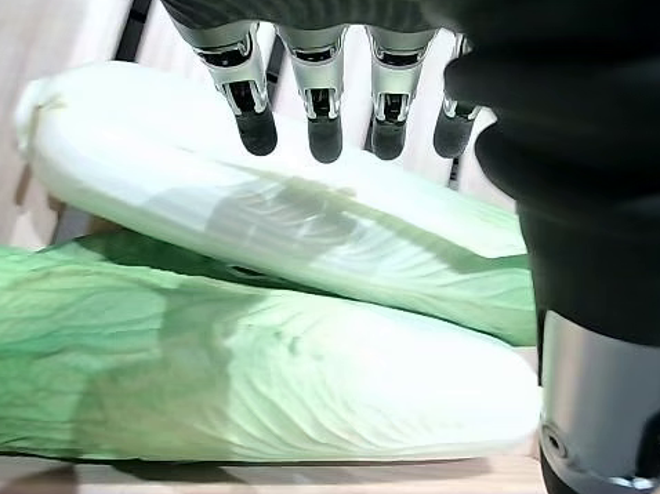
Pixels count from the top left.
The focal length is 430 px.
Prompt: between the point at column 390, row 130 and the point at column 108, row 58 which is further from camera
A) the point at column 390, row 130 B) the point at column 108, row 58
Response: B) the point at column 108, row 58

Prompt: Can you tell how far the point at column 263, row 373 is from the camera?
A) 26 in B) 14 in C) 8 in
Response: C) 8 in

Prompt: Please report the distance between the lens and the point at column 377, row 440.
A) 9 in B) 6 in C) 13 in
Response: A) 9 in

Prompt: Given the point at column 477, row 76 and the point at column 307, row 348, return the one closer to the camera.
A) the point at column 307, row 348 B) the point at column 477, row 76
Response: B) the point at column 477, row 76

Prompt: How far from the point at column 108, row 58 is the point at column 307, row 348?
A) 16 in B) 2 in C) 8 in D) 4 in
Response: C) 8 in

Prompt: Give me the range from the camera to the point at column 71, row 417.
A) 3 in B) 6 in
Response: B) 6 in

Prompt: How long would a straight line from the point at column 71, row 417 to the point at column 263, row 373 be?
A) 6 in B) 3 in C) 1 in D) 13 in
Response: B) 3 in

